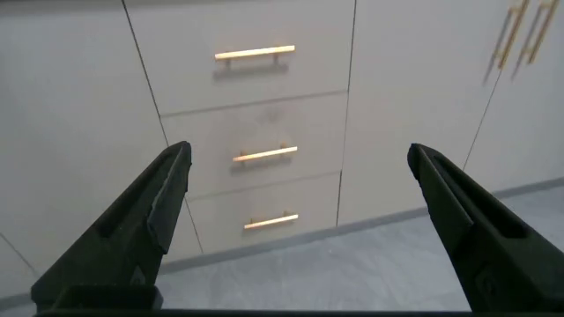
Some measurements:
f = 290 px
Q: Is the floor at 353,273 less than 36 cm from the camera?
A: No
Q: At what distance from the camera does the drawers at 256,114 appear in centimeters?
A: 64.3
Q: As seen in the photo, which lies farther from the camera: the spot at 255,121 or the spot at 181,14?
A: spot at 255,121
Q: What distance separates the spot at 478,34 from the camera in centimeters?
A: 66.8
Q: Is the spot at 539,190 or is the spot at 374,24 the farther one from the camera?
A: spot at 539,190
Q: Kindly provide the distance between the drawers at 256,114 and the floor at 353,273. Give it in centimeters.
A: 55.5
Q: What distance is the spot at 282,47 from the camera at in centimeters?
A: 56.1
